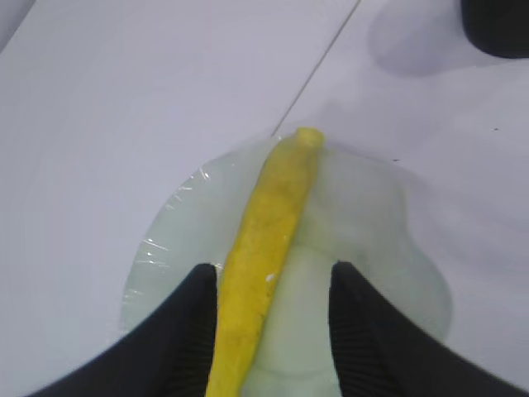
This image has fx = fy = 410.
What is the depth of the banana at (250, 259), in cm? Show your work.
Physical size ≈ 3.7 cm
Opposite edges: (230, 252), (282, 270)
Size in the image = √((282 − 230)² + (270 − 252)²) = 55 px
Depth = focal length × physical size / size in the image = 410 × 3.7 / 55 = 27.6 cm
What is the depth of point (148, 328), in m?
0.083
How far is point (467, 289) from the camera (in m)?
0.239
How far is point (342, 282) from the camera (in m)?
0.103
